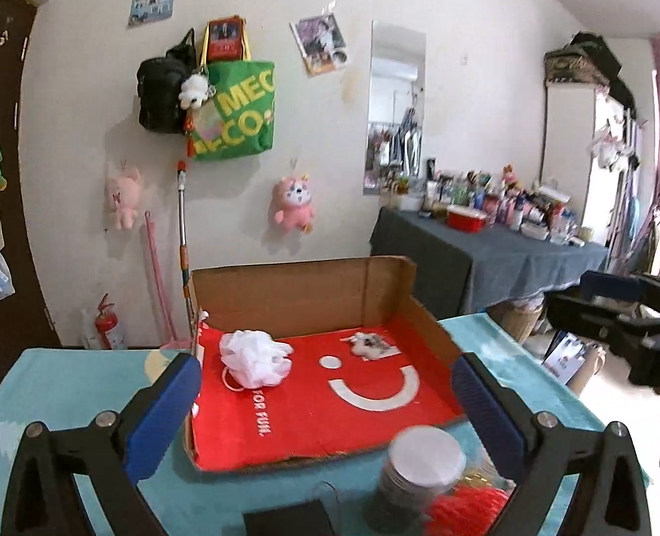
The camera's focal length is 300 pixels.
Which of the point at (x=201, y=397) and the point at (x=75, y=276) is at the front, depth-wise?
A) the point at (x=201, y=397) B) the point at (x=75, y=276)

A) the point at (x=201, y=397)

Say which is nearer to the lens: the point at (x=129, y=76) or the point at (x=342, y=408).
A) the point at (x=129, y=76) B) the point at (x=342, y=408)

B) the point at (x=342, y=408)

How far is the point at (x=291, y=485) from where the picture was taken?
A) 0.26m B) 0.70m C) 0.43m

A) 0.26m

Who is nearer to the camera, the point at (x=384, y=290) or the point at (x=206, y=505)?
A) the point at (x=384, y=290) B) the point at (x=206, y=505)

B) the point at (x=206, y=505)

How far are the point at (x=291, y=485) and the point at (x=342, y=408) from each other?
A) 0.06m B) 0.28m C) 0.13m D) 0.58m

C) 0.13m

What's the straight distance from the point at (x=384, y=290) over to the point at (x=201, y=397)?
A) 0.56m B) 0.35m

B) 0.35m

